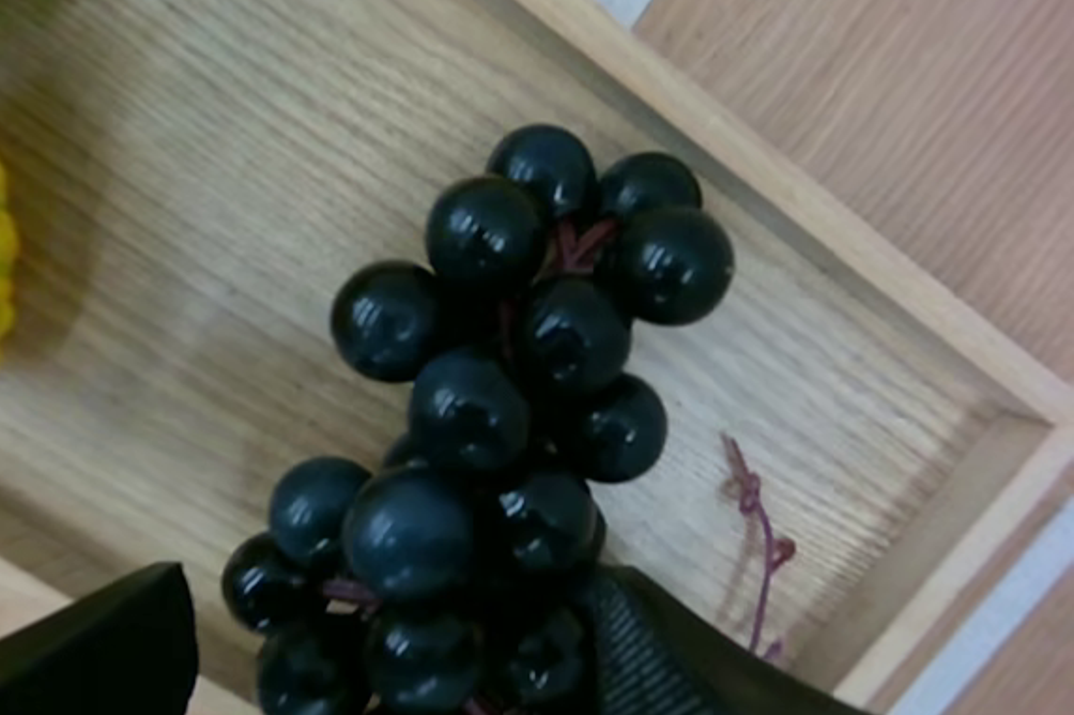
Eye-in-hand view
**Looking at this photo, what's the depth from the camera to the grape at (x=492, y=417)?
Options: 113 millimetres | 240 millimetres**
113 millimetres

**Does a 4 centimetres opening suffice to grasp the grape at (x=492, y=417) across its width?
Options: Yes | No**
Yes

